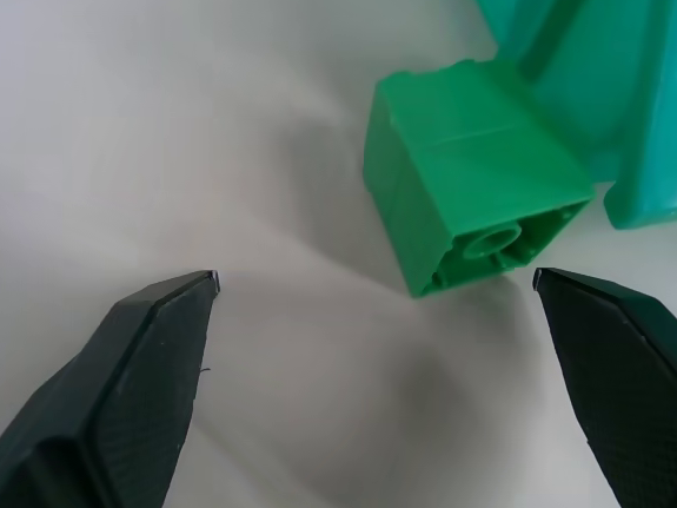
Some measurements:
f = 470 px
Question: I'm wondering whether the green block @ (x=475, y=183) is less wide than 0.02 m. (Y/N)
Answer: N

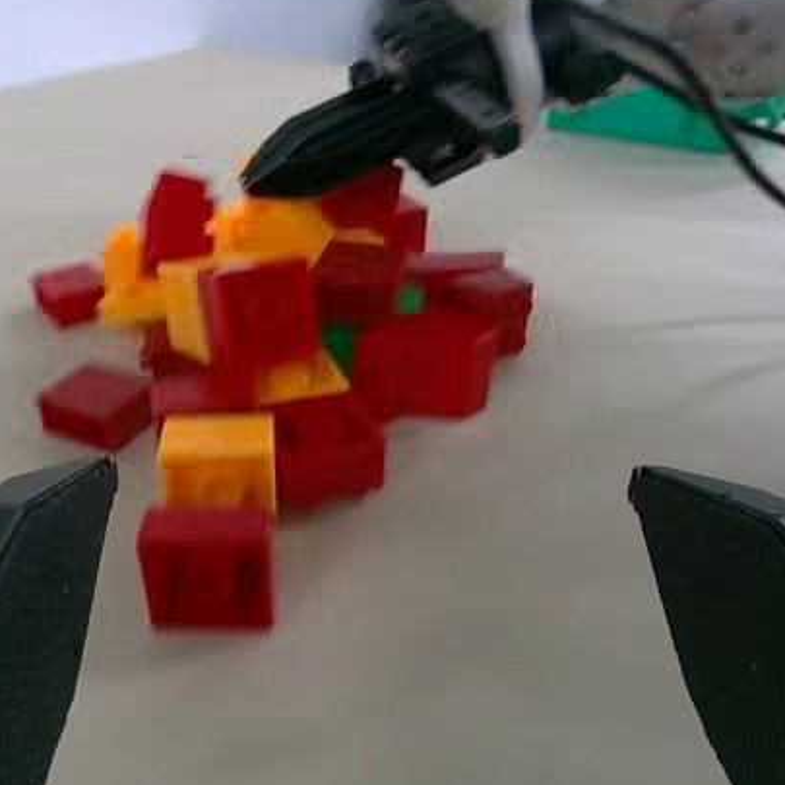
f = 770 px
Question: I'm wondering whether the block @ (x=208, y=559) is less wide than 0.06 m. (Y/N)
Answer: Y

